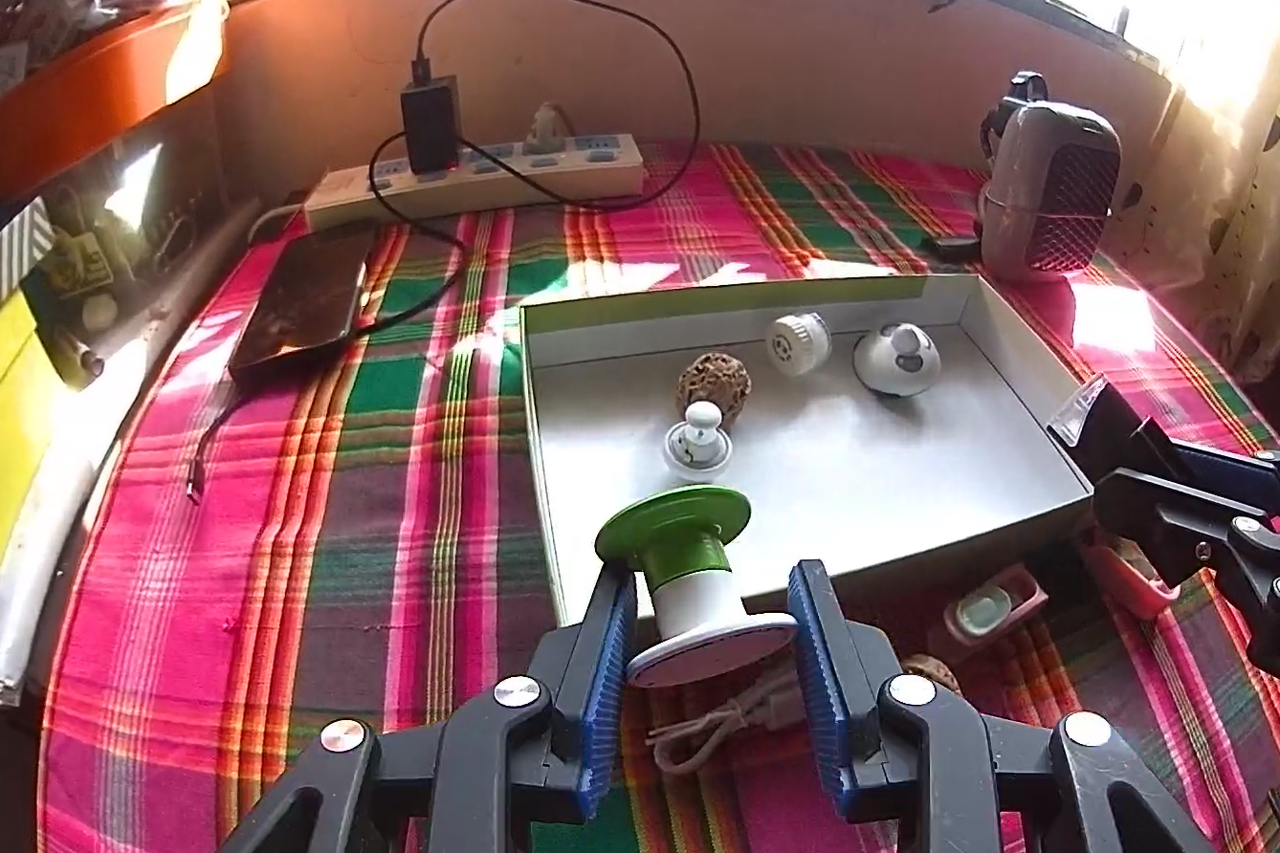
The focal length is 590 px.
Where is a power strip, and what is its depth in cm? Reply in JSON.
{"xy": [480, 180], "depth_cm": 36.2}
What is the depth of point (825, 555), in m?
0.207
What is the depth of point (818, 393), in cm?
26.5
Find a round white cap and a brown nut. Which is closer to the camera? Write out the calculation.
Round white cap: pixel (798, 343), depth ≈ 25.5 cm
Brown nut: pixel (715, 381), depth ≈ 22.5 cm
Compare the depths: 22.5 < 25.5
Closer: brown nut
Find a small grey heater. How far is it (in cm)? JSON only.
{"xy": [1049, 180], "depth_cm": 30.8}
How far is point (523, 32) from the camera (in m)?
0.398
